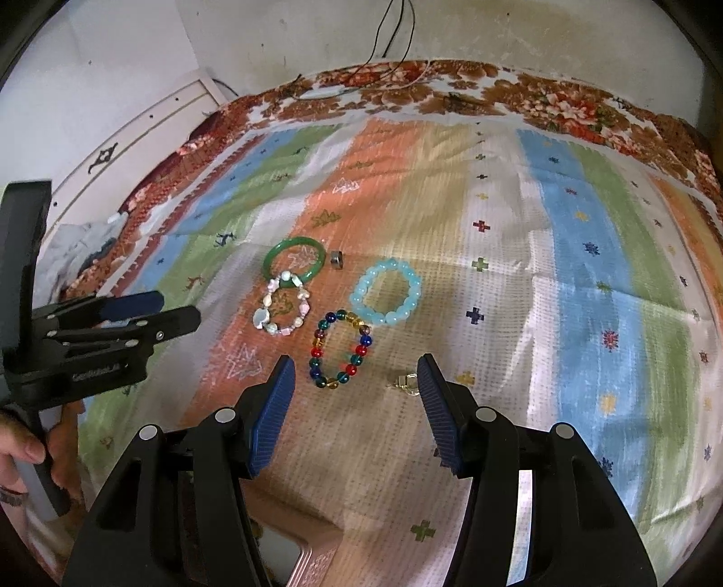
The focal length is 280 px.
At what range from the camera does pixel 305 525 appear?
5.72 inches

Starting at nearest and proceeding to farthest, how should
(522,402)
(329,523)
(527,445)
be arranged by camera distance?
(527,445) → (329,523) → (522,402)

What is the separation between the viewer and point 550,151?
370 mm

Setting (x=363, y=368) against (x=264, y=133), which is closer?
(x=363, y=368)

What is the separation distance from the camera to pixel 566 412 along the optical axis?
15.8 centimetres

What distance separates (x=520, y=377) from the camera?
0.599ft

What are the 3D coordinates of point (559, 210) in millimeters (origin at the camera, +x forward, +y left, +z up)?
(273, -252, 108)

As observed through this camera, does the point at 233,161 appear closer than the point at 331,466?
No

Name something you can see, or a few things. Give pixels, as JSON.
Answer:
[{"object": "white headboard", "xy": [149, 122]}, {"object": "white shell bracelet", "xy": [281, 312]}, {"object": "pale blue bead bracelet", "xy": [387, 291]}, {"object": "multicolour bead bracelet", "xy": [341, 350]}, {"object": "small dark ring", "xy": [337, 260]}, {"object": "green bangle", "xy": [295, 258]}]

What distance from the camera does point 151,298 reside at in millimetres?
179

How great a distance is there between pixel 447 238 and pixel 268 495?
292 mm

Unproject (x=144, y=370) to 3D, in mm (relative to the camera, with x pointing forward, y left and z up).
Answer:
(101, 104, -36)

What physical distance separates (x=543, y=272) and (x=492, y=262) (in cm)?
5.4

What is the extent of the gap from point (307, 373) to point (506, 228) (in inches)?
9.96

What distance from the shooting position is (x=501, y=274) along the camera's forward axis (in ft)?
0.788

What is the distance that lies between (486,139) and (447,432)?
19.73 inches

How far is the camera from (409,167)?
0.385 meters

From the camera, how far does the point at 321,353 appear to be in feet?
0.757
